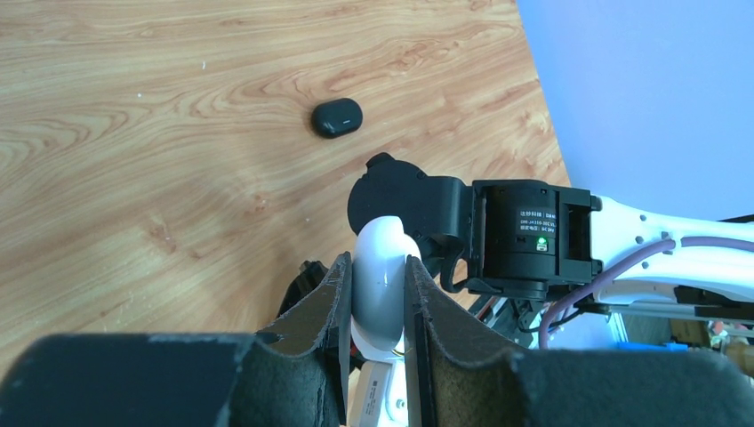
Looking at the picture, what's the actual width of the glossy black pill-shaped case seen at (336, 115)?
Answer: 4 centimeters
